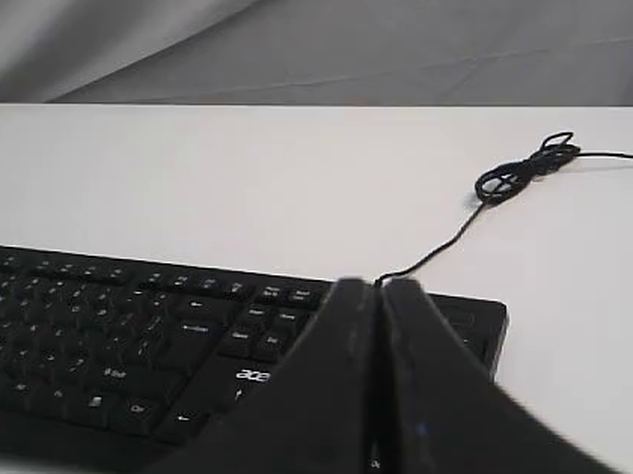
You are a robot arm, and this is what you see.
So how far is pixel (446, 280) from pixel (593, 470) in centimeters? -> 40.3
Pixel (446, 280) — depth in centimeters? -> 46.3
Compare the depth of pixel (171, 131) and pixel (195, 215). Which is farther? -> pixel (171, 131)
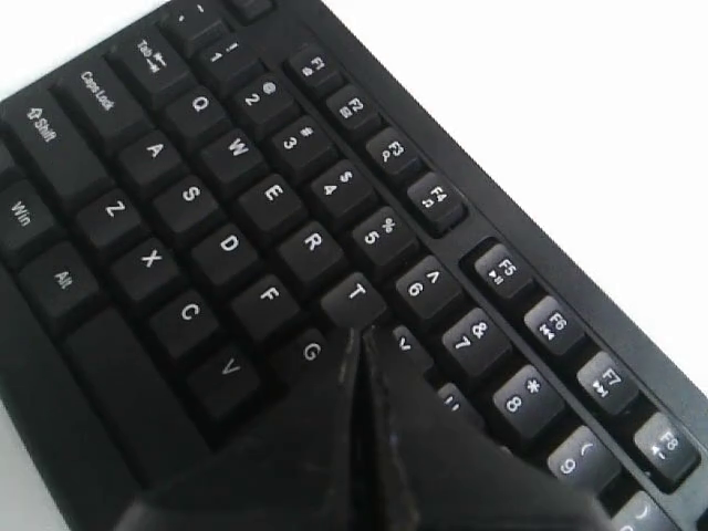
So how far is pixel (372, 83) from pixel (106, 457) in centimeters? -> 12.9
Pixel (372, 83) — depth in centimeters? -> 17.3
Compare the depth of pixel (697, 31) and pixel (423, 328). Which is farther? -> pixel (697, 31)
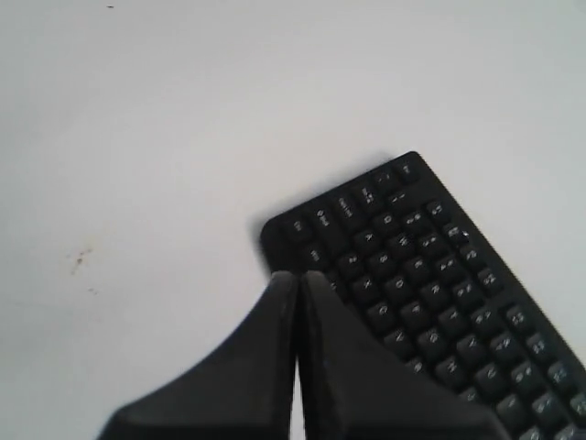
So how far is pixel (310, 118) from pixel (461, 16) in centimeters? -> 20.7
Pixel (310, 118) — depth in centimeters? -> 38.8
Compare the depth of pixel (461, 16) and pixel (86, 236). Which is farther? -> pixel (461, 16)
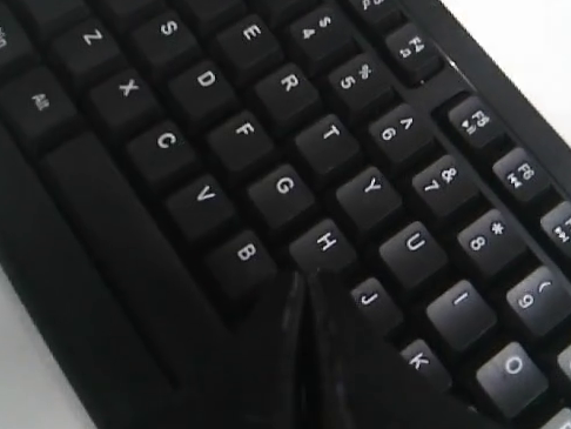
So how far is pixel (248, 387) from pixel (94, 393) in centimeters? -> 9.0
Pixel (94, 393) — depth in centimeters? -> 14.9
Compare the depth of pixel (326, 61) and pixel (248, 387). Which is farther? -> pixel (326, 61)
